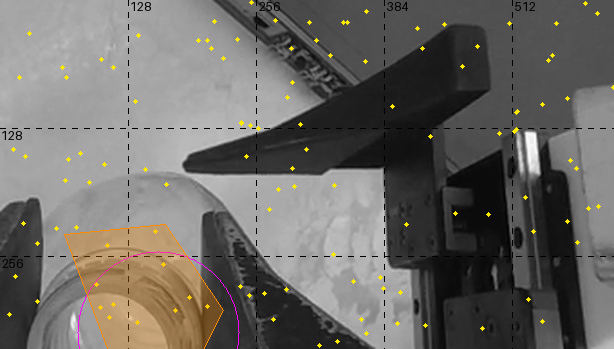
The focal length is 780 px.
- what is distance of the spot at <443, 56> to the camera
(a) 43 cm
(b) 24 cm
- (b)
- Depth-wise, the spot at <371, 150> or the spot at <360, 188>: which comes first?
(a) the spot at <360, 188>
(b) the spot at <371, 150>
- (b)
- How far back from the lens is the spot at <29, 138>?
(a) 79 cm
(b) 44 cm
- (b)
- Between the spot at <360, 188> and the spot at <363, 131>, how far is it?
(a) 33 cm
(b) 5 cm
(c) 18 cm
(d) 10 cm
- (a)
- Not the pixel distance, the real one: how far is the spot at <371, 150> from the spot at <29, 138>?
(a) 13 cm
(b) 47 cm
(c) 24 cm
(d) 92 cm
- (c)
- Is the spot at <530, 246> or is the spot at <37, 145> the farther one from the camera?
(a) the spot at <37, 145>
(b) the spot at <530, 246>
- (a)
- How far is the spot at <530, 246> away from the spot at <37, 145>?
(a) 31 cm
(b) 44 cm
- (a)
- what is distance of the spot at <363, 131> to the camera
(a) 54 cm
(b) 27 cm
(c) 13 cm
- (b)
